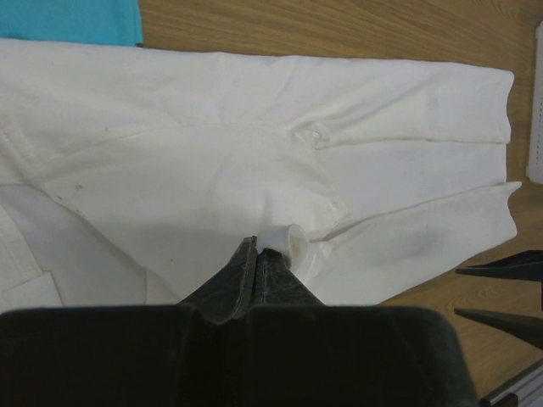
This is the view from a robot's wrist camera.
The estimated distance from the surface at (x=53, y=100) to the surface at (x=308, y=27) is 9 inches.
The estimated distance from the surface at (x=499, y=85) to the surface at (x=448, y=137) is 6 inches.
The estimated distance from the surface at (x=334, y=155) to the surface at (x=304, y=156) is 2 inches.
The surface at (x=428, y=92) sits 16 inches from the camera.
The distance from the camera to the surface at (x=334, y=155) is 13 inches.
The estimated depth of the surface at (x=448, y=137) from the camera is 17 inches.
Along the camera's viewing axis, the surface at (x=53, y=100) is 8 inches out.
